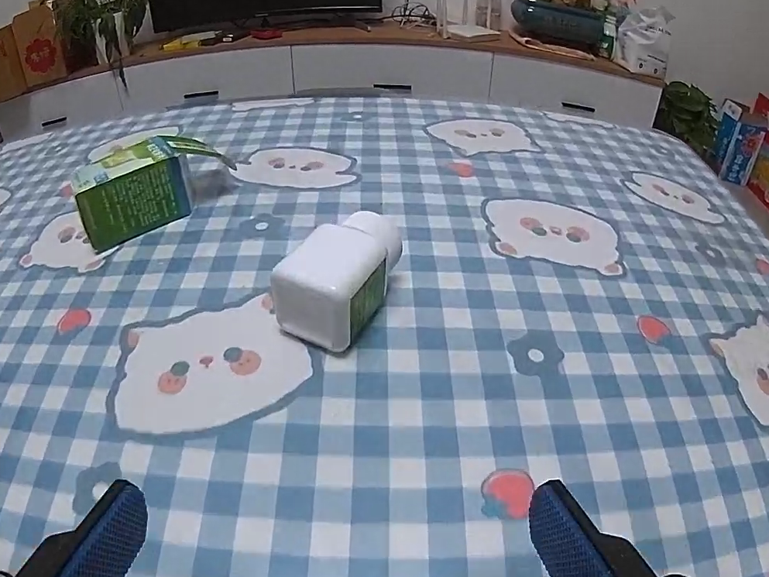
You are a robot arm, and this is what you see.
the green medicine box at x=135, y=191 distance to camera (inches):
11
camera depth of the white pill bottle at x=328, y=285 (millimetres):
205
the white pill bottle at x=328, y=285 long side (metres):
0.08
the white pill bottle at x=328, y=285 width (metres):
0.05
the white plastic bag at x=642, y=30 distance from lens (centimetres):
96
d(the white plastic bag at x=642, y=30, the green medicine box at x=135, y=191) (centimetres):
150
